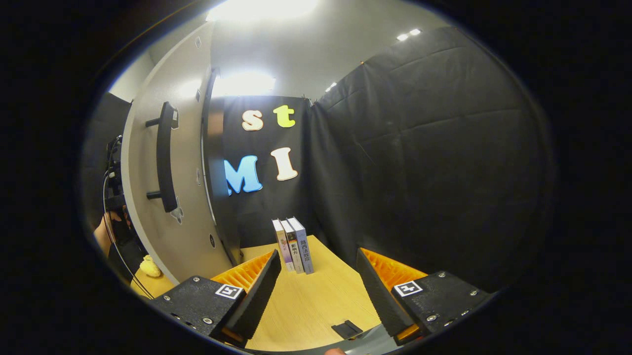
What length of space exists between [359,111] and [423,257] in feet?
3.130

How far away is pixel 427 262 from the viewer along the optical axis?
489 millimetres

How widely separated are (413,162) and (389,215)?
1.048 ft

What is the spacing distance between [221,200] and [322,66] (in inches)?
115.76

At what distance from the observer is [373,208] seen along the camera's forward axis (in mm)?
818

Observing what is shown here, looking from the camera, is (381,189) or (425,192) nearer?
(425,192)

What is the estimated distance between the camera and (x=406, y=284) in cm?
6.3

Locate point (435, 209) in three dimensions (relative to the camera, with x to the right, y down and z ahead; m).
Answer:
(0.480, 0.132, 0.490)

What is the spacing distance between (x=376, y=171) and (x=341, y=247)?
0.631 meters

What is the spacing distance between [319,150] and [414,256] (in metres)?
1.042

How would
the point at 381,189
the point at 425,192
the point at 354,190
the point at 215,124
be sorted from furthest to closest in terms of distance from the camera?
the point at 354,190, the point at 381,189, the point at 425,192, the point at 215,124

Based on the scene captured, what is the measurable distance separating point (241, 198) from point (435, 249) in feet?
3.932

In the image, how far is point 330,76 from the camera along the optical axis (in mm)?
2433

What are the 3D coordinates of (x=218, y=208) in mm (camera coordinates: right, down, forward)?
(-311, 99, 425)

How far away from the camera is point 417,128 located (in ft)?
1.707

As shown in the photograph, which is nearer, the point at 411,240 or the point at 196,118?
the point at 196,118

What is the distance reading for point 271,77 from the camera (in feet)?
7.306

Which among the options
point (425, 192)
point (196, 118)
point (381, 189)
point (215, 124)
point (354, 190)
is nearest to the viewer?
point (196, 118)

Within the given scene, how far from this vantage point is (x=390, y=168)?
2.277 feet

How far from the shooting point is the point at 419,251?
54.1 centimetres

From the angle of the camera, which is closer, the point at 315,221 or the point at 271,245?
the point at 271,245

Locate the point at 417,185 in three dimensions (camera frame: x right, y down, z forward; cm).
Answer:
(43.0, 2.0, 56.8)

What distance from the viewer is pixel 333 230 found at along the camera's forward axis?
3.467 ft
